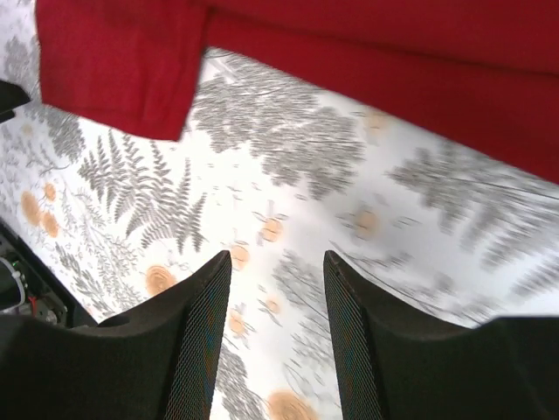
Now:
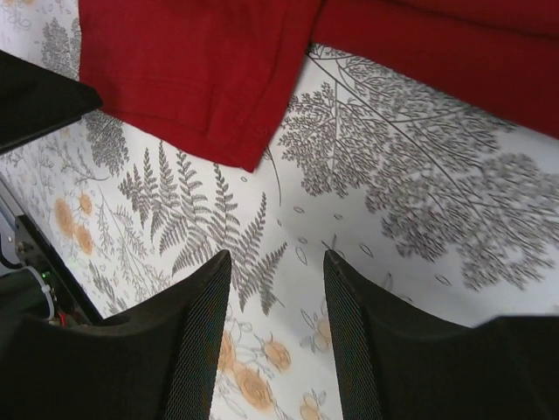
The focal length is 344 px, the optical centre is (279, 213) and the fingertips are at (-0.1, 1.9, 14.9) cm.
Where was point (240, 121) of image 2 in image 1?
[164, 105]
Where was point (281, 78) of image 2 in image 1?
[188, 72]
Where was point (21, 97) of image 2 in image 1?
out of view
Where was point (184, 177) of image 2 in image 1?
[130, 154]
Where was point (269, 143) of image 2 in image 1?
[186, 120]
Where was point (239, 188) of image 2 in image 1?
[170, 156]
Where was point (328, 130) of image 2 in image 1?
[223, 105]
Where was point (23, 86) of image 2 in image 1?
out of view
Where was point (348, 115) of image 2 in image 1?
[233, 94]
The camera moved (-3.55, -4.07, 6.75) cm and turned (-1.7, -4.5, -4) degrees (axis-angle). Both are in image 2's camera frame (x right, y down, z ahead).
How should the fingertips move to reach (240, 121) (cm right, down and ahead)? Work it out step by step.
Match in image 1: (164, 105)
Lens distortion: small
With the camera's turn undone = (164, 105) rotated by (1.7, 4.5, 4) degrees = (200, 89)
Parallax in x = 200 - 240 = -40 px
Pixels from centre = 200 - 279 = -79 px
Depth = (focal length * move right - pixels from centre * move ahead) / parallax = (344 * (-3.55) - (-79) * 6.75) / (-40) = (-1221.2 - (-533.25)) / (-40) = -687.95 / (-40) = 17.2 cm
Right of the camera = (x - centre x) * depth / focal length = (240 - 279) * 17.2 / 344 = -1.9 cm
Down from the camera = (y - centre y) * depth / focal length = (121 - 213) * 17.2 / 344 = -4.6 cm
Offset = (right, down, depth) - fingertips = (-1.9, -4.6, 17.2) - (-0.1, 1.9, 14.9) = (-1.8, -6.5, 2.3) cm
If I closed now, would that point be between the fingertips? no
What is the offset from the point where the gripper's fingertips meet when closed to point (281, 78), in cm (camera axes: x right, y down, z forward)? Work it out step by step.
Match in image 1: (188, 72)
Lens distortion: small
With the camera's turn undone = (188, 72) rotated by (1.7, 4.5, 4) degrees = (226, 57)
Parallax in x = 226 - 281 = -55 px
Pixels from centre = 226 - 279 = -53 px
Depth = (focal length * move right - pixels from centre * move ahead) / parallax = (344 * (-3.55) - (-53) * 6.75) / (-55) = (-1221.2 - (-357.75)) / (-55) = -863.45 / (-55) = 15.7 cm
Right of the camera = (x - centre x) * depth / focal length = (281 - 279) * 15.7 / 344 = 0.1 cm
Down from the camera = (y - centre y) * depth / focal length = (78 - 213) * 15.7 / 344 = -6.2 cm
Offset = (right, down, depth) - fingertips = (0.1, -6.2, 15.7) - (-0.1, 1.9, 14.9) = (0.2, -8.1, 0.8) cm
If I closed now, would that point be between the fingertips? no
